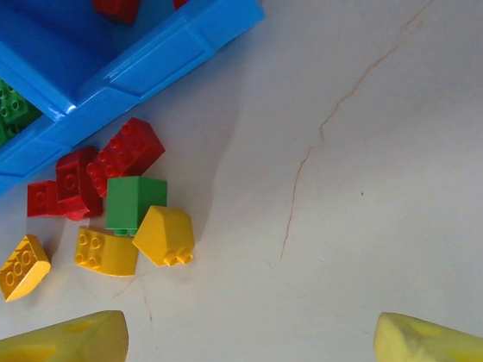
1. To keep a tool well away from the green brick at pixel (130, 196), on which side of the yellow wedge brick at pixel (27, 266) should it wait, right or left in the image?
left
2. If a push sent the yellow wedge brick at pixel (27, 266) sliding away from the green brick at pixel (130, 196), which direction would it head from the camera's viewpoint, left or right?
left
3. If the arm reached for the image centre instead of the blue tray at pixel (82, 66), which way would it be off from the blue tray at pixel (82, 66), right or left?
right
